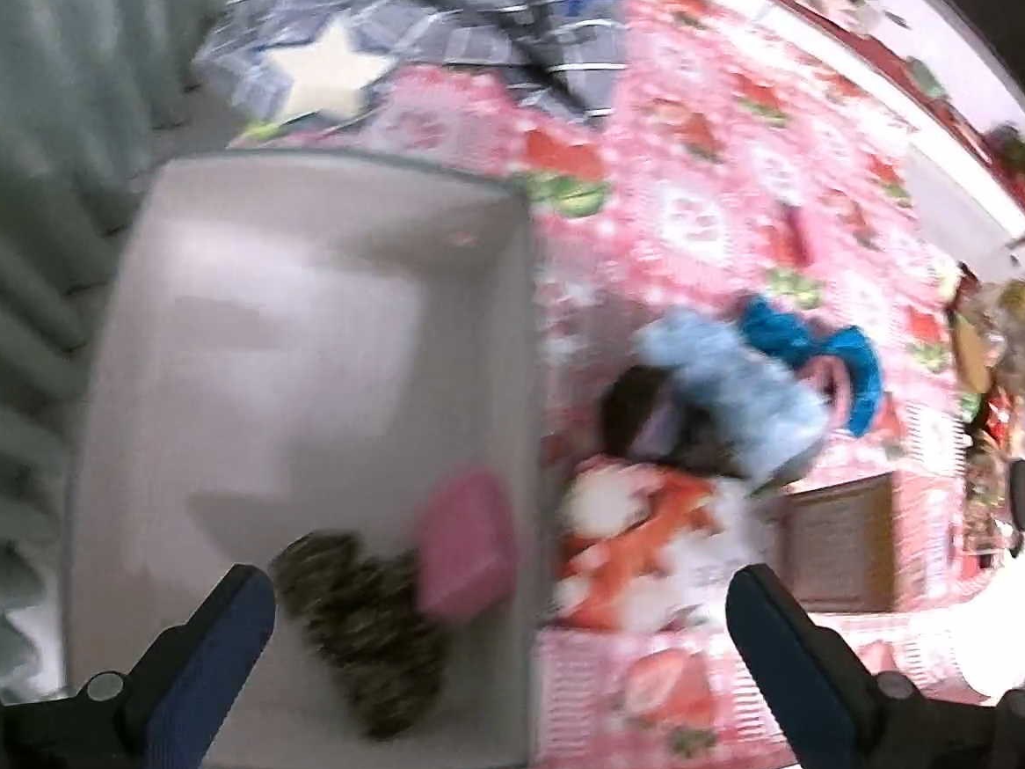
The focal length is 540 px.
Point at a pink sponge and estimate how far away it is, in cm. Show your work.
Location: (468, 542)
Endpoints: (465, 471), (468, 620)
Apparent size = √((468 - 465)² + (620 - 471)²) = 149 px
Physical size ≈ 7.2 cm
Depth = focal length × physical size / apparent size = 540 × 7.2 / 149 = 26.1 cm
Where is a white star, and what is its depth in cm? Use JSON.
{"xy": [328, 67], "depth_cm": 33.8}
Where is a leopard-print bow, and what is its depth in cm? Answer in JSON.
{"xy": [363, 630], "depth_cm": 24.1}
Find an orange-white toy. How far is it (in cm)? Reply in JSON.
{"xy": [627, 538], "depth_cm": 26.8}
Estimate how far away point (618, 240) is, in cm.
39.7
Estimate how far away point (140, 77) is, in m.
0.67
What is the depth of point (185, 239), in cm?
27.8
